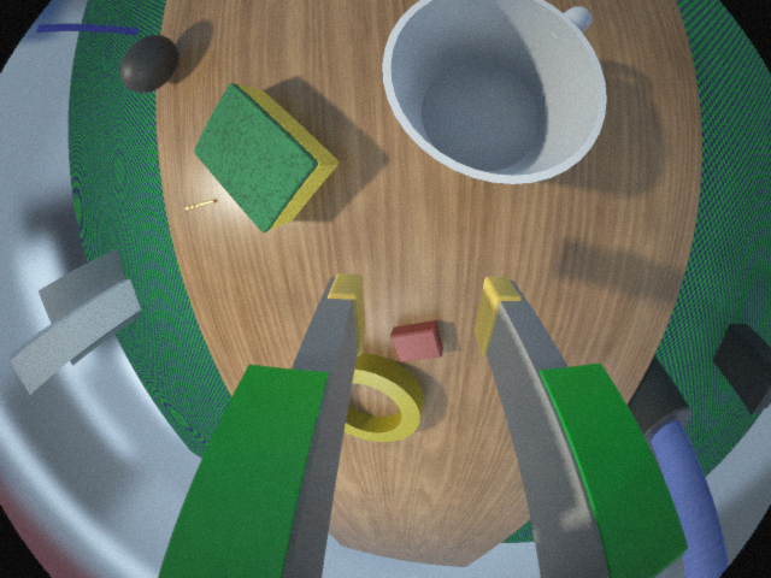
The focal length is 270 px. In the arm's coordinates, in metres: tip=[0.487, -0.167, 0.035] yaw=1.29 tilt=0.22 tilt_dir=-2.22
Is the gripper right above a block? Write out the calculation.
Block: at (417, 341)
Where the gripper would land: (439, 239)
Offset right in the image: about -0.011 m
Offset up in the image: about -0.078 m
Image right, in the arm's axes = (cos(yaw), sin(yaw)) = (cos(1.29), sin(1.29)) = (0.277, 0.961)
Image up, in the arm's axes = (-sin(yaw), cos(yaw)) = (-0.961, 0.277)
Move = offset right * image right + offset up * image up = -0.011 * (0.277, 0.961) + (-0.078) * (-0.961, 0.277) = (0.072, -0.032) m
Goal = tip + move = (0.487, -0.167) + (0.072, -0.032) = (0.559, -0.199) m
Distance to move = sqrt(0.072^2 + (-0.032)^2) = 0.079 m
Lined up (within 0.02 m)? 0.079 >= 0.02, so no
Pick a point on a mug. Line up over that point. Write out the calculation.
Mug: at (496, 86)
Where the gripper would land: (439, 239)
Offset right in the image: about 0.034 m
Offset up in the image: about 0.109 m
Image right, in the arm's axes = (cos(yaw), sin(yaw)) = (cos(1.29), sin(1.29)) = (0.277, 0.961)
Image up, in the arm's axes = (-sin(yaw), cos(yaw)) = (-0.961, 0.277)
Move = offset right * image right + offset up * image up = 0.034 * (0.277, 0.961) + 0.109 * (-0.961, 0.277) = (-0.095, 0.063) m
Goal = tip + move = (0.487, -0.167) + (-0.095, 0.063) = (0.392, -0.104) m
Distance to move = sqrt((-0.095)^2 + 0.063^2) = 0.114 m
Already lined up (within 0.02 m)? 0.114 >= 0.02, so no
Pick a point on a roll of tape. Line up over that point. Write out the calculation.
Roll of tape: at (398, 389)
Where the gripper would land: (439, 239)
Offset right in the image: about -0.023 m
Offset up in the image: about -0.127 m
Image right, in the arm's axes = (cos(yaw), sin(yaw)) = (cos(1.29), sin(1.29)) = (0.277, 0.961)
Image up, in the arm's axes = (-sin(yaw), cos(yaw)) = (-0.961, 0.277)
Move = offset right * image right + offset up * image up = -0.023 * (0.277, 0.961) + (-0.127) * (-0.961, 0.277) = (0.116, -0.057) m
Goal = tip + move = (0.487, -0.167) + (0.116, -0.057) = (0.603, -0.224) m
Distance to move = sqrt(0.116^2 + (-0.057)^2) = 0.129 m
Already lined up (within 0.02 m)? 0.129 >= 0.02, so no
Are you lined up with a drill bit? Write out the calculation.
Drill bit: at (201, 204)
Where the gripper would land: (439, 239)
Offset right in the image: about -0.229 m
Offset up in the image: about 0.031 m
Image right, in the arm's axes = (cos(yaw), sin(yaw)) = (cos(1.29), sin(1.29)) = (0.277, 0.961)
Image up, in the arm's axes = (-sin(yaw), cos(yaw)) = (-0.961, 0.277)
Move = offset right * image right + offset up * image up = -0.229 * (0.277, 0.961) + 0.031 * (-0.961, 0.277) = (-0.093, -0.211) m
Goal = tip + move = (0.487, -0.167) + (-0.093, -0.211) = (0.394, -0.378) m
Distance to move = sqrt((-0.093)^2 + (-0.211)^2) = 0.231 m
Lined up (within 0.02 m)? 0.231 >= 0.02, so no
